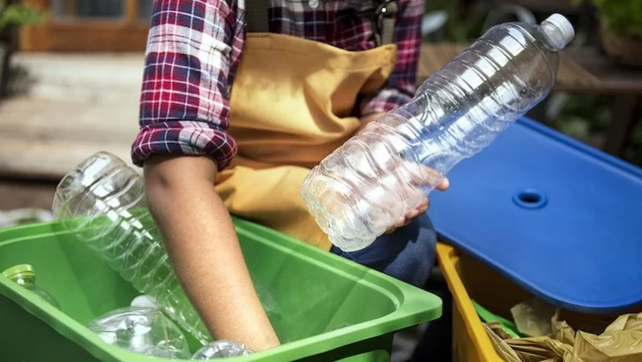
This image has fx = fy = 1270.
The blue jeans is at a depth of 133 cm.
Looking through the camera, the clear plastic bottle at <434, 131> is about 135 cm away.
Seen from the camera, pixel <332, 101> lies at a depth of 136 cm.
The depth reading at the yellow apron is 132 cm.
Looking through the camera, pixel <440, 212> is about 147 cm away.
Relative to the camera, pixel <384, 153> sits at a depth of 131 cm.
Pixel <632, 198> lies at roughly 145 cm from the camera.
